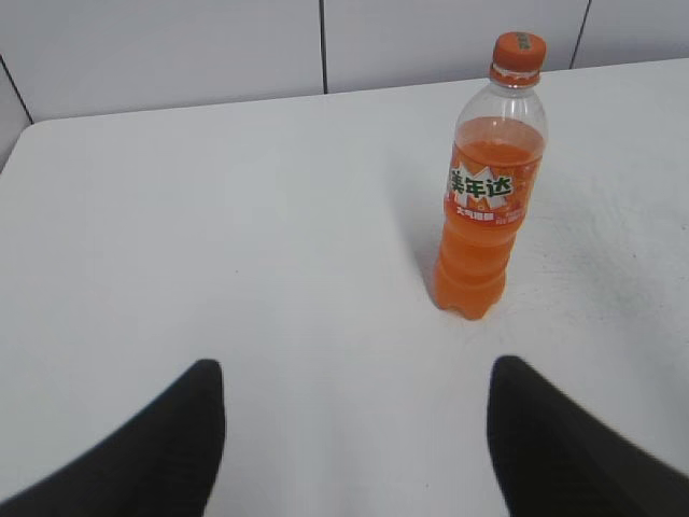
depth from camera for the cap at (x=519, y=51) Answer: ~31.8 centimeters
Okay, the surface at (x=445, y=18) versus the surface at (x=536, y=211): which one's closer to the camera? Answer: The surface at (x=536, y=211)
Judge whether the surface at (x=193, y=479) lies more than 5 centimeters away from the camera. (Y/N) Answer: Y
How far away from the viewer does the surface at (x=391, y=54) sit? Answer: ~75.8 centimeters
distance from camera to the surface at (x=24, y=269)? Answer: ~50.6 centimeters
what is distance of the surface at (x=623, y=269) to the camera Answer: ~49.7 centimeters
